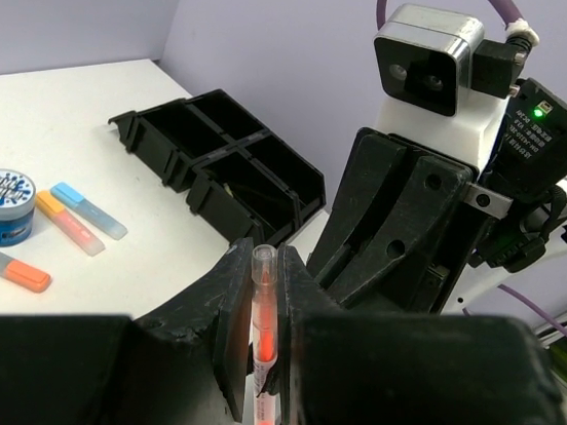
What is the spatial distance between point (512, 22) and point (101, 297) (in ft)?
1.621

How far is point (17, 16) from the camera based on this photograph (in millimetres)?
628

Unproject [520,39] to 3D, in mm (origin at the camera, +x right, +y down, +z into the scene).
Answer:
(101, -74, 169)

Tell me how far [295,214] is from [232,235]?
0.396 ft

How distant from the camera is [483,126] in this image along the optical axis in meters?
0.183

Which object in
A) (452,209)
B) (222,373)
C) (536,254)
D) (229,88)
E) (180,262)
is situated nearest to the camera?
(222,373)

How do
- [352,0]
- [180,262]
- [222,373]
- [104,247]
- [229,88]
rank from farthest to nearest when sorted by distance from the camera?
1. [229,88]
2. [352,0]
3. [180,262]
4. [104,247]
5. [222,373]

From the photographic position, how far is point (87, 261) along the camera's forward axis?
1.698 feet

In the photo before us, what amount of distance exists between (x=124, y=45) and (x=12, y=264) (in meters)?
0.572

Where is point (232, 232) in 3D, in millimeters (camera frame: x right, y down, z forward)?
(-80, 31, 636)

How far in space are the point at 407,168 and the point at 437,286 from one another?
0.059 meters

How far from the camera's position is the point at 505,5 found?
0.575 feet

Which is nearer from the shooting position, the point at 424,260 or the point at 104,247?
the point at 424,260

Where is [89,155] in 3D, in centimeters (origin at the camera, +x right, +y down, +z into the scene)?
(-31.0, -9.1, 64.1)

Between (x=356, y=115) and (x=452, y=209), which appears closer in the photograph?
(x=452, y=209)

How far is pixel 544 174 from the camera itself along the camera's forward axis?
229 millimetres

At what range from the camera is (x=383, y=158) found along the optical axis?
0.621 ft

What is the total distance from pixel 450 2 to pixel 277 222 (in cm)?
45.4

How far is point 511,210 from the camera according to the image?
28.3 centimetres

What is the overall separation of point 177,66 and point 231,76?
0.158 meters

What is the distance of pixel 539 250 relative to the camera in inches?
11.42

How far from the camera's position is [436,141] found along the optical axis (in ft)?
0.642

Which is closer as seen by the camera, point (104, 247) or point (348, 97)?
point (104, 247)
